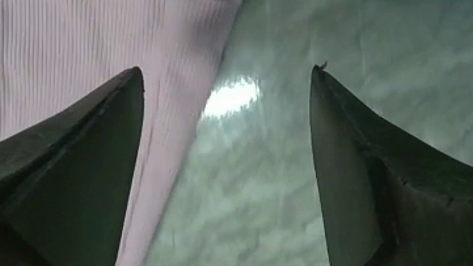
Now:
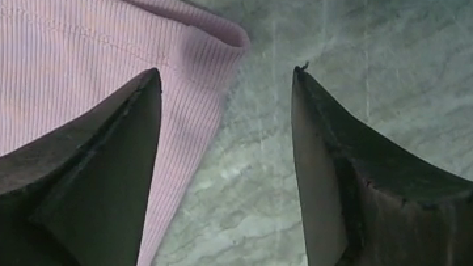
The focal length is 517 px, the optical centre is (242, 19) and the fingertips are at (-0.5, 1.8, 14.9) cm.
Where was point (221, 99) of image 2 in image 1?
[218, 58]
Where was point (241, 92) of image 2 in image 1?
[237, 52]
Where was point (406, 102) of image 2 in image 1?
[403, 61]
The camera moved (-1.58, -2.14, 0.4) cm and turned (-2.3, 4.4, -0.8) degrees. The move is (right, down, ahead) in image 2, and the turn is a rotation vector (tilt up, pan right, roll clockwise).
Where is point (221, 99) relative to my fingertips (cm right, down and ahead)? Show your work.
Match in image 1: (218, 58)
Lens distortion: small
Corrected for the turn = (218, 58) rotated by (2.3, -4.4, 0.8) degrees = (178, 37)
Parallax in y = 37 − 99 = -62 px
Pixels from centre = 37 − 19 = 18 px
Depth = (focal length × move down − pixels from centre × move ahead) / parallax = (517 × (-2.14) − 18 × 0.4) / (-62) = (-1106.38 − 7.2) / (-62) = -1113.58 / (-62) = 18.0 cm
Right of the camera = (x − centre x) × depth / focal length = (221 − 242) × 18.0 / 517 = -0.7 cm
Down from the camera = (y − centre y) × depth / focal length = (99 − 19) × 18.0 / 517 = 2.8 cm
Offset = (right, down, depth) − fingertips = (-0.7, 2.8, 18.0) − (-0.5, 1.8, 14.9) = (-0.2, 1.0, 3.1) cm
Would the fingertips close on that exact spot? no
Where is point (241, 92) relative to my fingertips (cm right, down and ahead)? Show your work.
Match in image 1: (237, 52)
Lens distortion: small
Corrected for the turn = (237, 52) rotated by (2.3, -4.4, 0.8) degrees = (197, 31)
Parallax in y = 31 − 92 = -61 px
Pixels from centre = 31 − 19 = 12 px
Depth = (focal length × move down − pixels from centre × move ahead) / parallax = (517 × (-2.14) − 12 × 0.4) / (-61) = (-1106.38 − 4.8) / (-61) = -1111.18 / (-61) = 18.2 cm
Right of the camera = (x − centre x) × depth / focal length = (241 − 242) × 18.2 / 517 = 0.0 cm
Down from the camera = (y − centre y) × depth / focal length = (92 − 19) × 18.2 / 517 = 2.6 cm
Offset = (right, down, depth) − fingertips = (0.0, 2.6, 18.2) − (-0.5, 1.8, 14.9) = (0.5, 0.8, 3.3) cm
Would the fingertips close on that exact spot? no
